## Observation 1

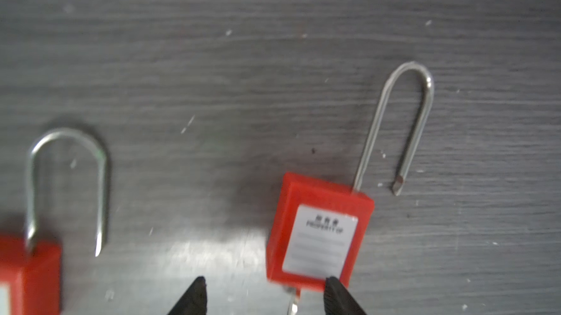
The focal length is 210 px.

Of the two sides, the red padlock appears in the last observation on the left.
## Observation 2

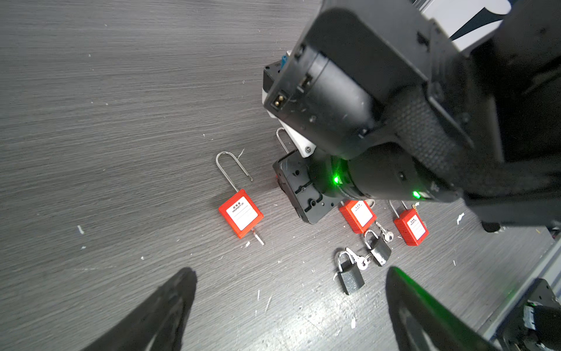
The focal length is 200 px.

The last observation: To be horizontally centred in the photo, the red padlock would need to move left.
